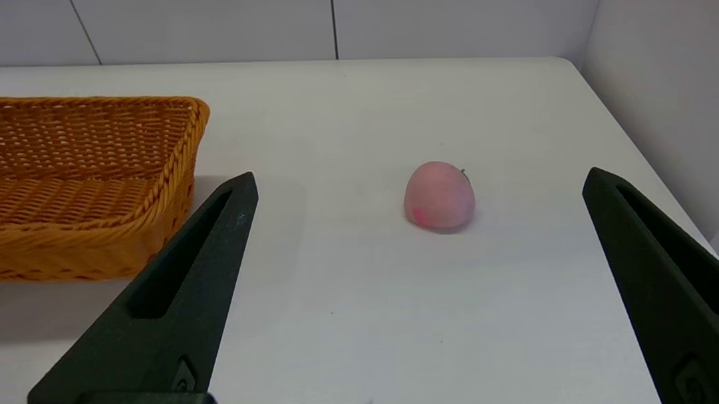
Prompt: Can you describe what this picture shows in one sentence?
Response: A pink, peach-like fruit sits on a white table between two dark gripper fingers, with an orange-brown woven basket on the left.

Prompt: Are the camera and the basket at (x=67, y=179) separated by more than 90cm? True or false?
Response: false

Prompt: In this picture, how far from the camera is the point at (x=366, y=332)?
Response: 32.4cm

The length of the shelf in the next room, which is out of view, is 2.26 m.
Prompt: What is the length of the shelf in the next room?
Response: 2.26 m

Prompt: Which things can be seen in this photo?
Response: Pink fruit, woven basket, white table, gripper fingers

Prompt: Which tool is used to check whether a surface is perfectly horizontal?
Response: A spirit level

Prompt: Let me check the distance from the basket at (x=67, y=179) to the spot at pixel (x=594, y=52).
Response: 73.1cm

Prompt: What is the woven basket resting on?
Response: A white table

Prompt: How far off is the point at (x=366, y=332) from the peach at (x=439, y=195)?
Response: 13.3cm

